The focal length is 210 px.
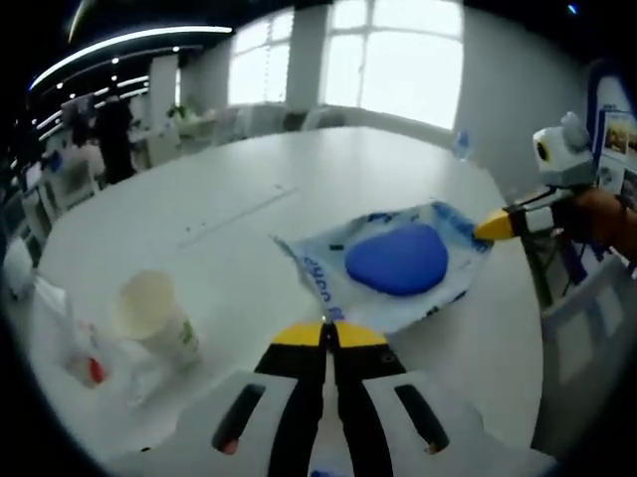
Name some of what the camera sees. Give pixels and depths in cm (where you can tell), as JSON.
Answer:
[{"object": "paper cup", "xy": [151, 310]}, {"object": "white table", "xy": [328, 169], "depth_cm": 60.8}]

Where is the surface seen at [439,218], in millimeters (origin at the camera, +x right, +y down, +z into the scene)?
(133, -17, 225)

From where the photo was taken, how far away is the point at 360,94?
2.145 m

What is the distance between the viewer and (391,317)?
0.132 m

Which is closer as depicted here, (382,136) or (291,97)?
(382,136)

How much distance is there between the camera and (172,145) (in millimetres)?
2107

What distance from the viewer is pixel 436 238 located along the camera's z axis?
7.78 inches

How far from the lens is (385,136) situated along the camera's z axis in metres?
1.419

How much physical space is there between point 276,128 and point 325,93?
861 mm

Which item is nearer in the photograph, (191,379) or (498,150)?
(191,379)

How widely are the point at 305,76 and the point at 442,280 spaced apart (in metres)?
3.154

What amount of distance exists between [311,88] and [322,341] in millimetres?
3091

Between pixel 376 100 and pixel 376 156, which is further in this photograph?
pixel 376 100

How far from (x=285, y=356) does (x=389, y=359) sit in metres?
0.044

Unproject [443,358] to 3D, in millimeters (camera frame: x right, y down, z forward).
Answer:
(125, 134, 172)

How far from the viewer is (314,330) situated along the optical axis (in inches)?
3.96

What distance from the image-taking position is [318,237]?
18.2 cm

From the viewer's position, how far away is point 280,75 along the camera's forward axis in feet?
8.477
